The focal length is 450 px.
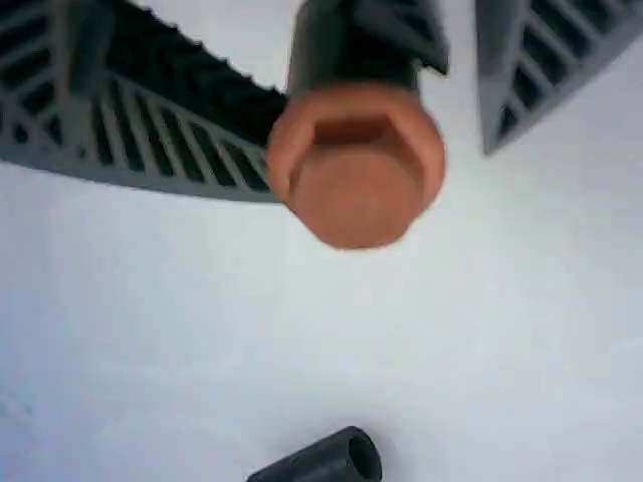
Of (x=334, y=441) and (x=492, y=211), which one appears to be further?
(x=492, y=211)

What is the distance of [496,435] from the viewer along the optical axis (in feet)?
0.767

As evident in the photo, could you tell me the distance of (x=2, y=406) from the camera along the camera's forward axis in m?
0.199

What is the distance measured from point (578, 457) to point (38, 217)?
306 millimetres

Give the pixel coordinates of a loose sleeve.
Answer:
(322, 463)

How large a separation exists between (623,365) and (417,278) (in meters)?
0.129

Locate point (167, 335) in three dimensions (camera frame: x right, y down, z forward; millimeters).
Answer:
(-75, 46, 222)

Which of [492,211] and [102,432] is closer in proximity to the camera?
[102,432]

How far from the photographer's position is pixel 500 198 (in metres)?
0.290

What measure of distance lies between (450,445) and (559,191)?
0.176 metres

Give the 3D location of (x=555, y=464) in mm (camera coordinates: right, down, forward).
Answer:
(120, 115, 233)

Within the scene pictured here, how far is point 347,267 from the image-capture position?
253 millimetres

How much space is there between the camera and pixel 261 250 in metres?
0.248

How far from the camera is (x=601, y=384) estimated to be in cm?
25.5

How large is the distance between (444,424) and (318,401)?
0.215 ft

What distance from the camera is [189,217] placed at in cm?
24.7

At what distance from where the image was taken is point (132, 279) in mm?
229
